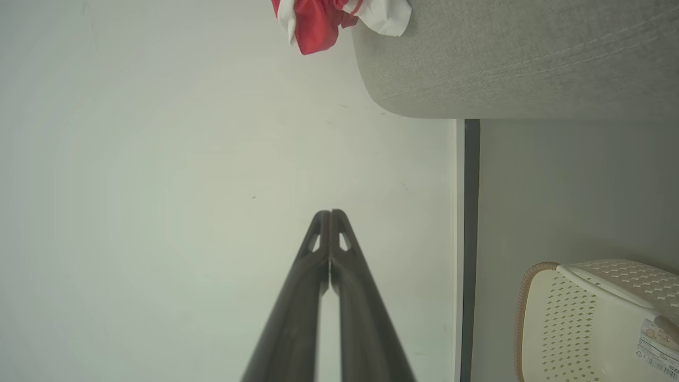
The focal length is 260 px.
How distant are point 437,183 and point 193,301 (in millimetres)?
692

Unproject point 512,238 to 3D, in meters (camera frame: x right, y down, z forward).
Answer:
(0.380, 0.062, 0.572)

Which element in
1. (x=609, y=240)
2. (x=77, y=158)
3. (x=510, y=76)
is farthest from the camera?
(x=77, y=158)

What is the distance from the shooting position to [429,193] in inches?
26.52

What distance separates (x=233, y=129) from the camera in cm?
56.1

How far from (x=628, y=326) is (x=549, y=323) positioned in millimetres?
101

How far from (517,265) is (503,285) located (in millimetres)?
74

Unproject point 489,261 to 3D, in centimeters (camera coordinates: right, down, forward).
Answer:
(37.5, 12.9, 65.1)

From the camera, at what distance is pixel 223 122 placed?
554 millimetres

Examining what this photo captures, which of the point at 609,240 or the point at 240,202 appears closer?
the point at 609,240

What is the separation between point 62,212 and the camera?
55.5cm

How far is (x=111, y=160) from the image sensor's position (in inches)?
21.26

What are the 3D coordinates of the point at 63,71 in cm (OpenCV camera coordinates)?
(-54.9, -27.4, 48.0)

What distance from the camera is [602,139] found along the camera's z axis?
0.37 meters

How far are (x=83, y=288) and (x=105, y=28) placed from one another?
1.918 ft

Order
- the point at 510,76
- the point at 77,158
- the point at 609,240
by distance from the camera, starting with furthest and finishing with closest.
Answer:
the point at 77,158 > the point at 609,240 > the point at 510,76

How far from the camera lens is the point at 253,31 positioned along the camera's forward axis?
1.699 ft

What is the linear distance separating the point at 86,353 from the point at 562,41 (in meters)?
1.05

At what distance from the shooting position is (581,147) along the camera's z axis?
0.41 metres

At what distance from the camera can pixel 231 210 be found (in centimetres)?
60.7

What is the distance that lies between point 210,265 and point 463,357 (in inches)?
31.28

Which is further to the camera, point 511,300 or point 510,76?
point 511,300
